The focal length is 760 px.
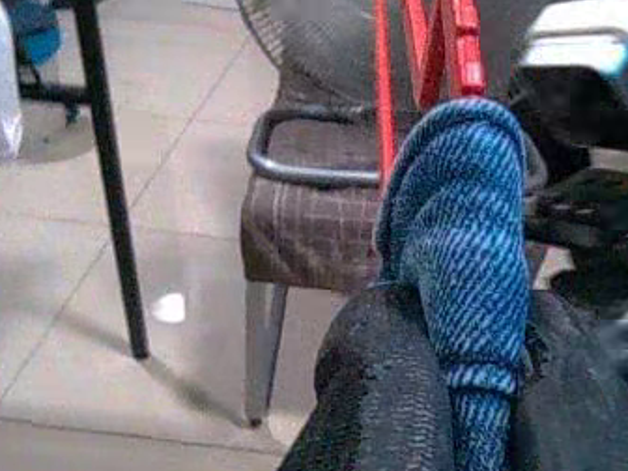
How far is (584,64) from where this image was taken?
0.215 metres

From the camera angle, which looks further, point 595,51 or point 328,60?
point 328,60

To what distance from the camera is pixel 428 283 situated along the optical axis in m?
0.077

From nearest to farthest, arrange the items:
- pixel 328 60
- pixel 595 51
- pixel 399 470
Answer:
pixel 399 470 → pixel 595 51 → pixel 328 60

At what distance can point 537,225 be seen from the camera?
249 mm

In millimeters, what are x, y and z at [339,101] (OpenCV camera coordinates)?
(42, -211, 1206)

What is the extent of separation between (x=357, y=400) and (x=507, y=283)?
1.9cm

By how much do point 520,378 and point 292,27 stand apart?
3.104 ft

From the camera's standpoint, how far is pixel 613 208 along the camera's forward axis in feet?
0.748

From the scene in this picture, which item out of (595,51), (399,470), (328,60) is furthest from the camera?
(328,60)

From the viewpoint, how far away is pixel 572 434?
0.201 feet

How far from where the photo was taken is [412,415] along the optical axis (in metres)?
0.064

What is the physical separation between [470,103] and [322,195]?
0.902m

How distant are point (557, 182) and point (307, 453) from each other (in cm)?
21.1

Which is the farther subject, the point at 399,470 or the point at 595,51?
the point at 595,51

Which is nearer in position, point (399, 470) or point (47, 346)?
point (399, 470)

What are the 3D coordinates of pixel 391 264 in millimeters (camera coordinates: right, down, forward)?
(10, 4, 97)

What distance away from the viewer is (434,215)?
8.2 cm

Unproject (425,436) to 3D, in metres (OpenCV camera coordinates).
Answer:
(0.009, 0.017, 0.062)

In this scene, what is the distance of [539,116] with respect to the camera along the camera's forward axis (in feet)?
0.802

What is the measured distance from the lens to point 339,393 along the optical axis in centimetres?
7.3

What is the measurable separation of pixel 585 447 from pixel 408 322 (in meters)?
0.024
